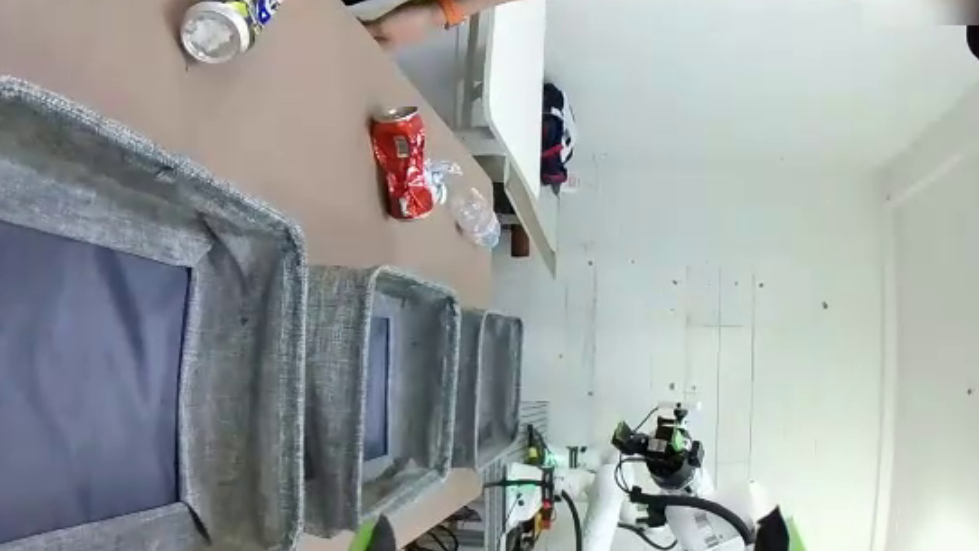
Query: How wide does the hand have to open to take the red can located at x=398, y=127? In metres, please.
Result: Approximately 0.049 metres.
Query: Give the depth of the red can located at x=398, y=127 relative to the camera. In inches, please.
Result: 26.2 inches.
